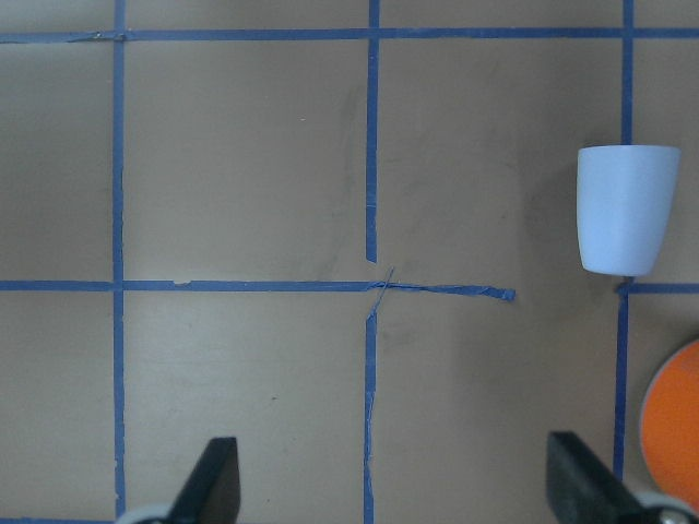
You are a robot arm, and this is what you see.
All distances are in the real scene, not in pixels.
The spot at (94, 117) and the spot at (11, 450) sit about 34.1 cm from each other.
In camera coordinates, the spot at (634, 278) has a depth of 48.0 cm.
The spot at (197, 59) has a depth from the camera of 48.1 cm.
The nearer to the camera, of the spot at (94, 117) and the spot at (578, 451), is the spot at (578, 451).
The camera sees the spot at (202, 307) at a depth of 49.2 cm.
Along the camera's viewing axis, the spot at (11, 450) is 50.4 cm out.
